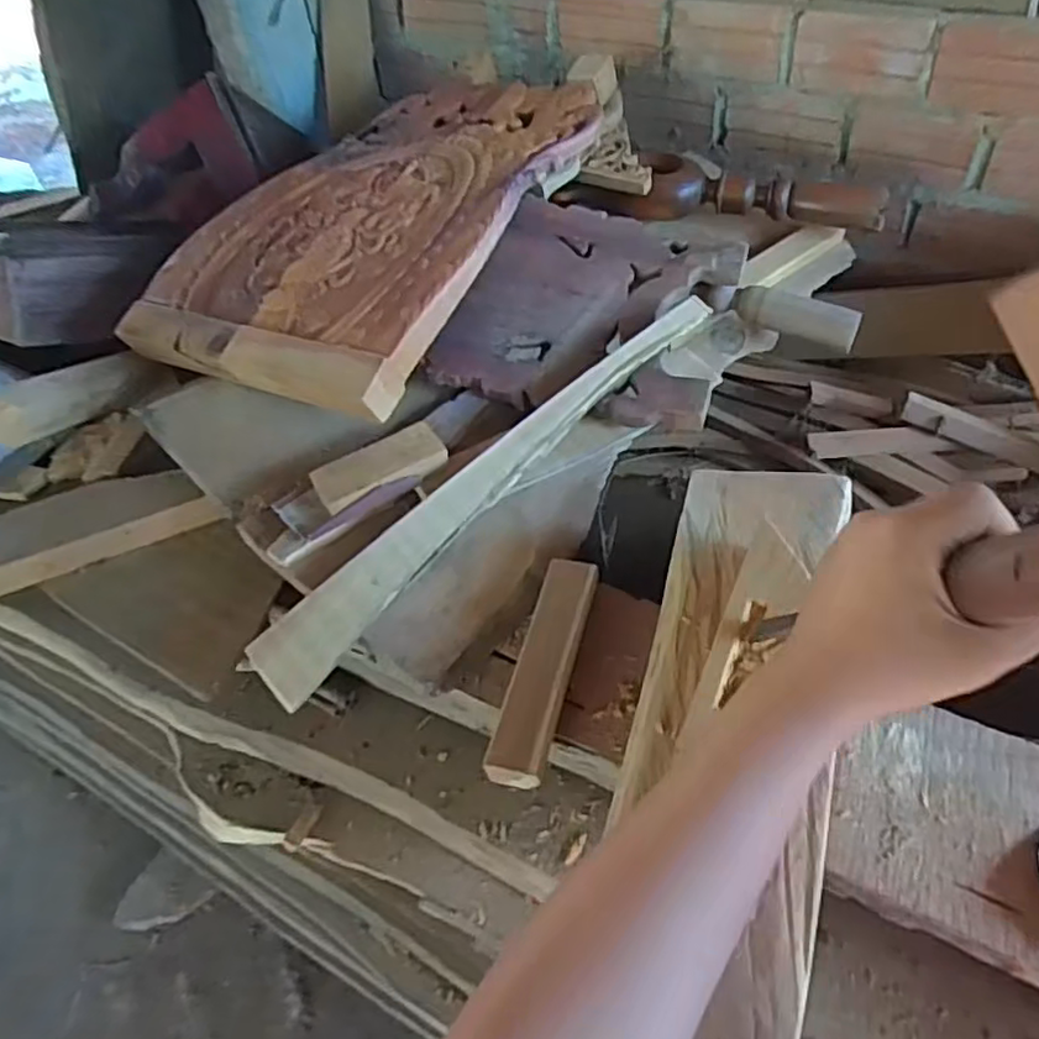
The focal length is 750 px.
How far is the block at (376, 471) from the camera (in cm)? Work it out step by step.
Endpoints: (317, 497), (441, 440)
True size ≈ 11.9 cm
Size in pixels = √((441 − 317)² + (497 − 440)²) = 136 px
Distance from the camera = focal length × true size ÷ size in pixels = 750 × 11.9 ÷ 136 = 65.6 cm
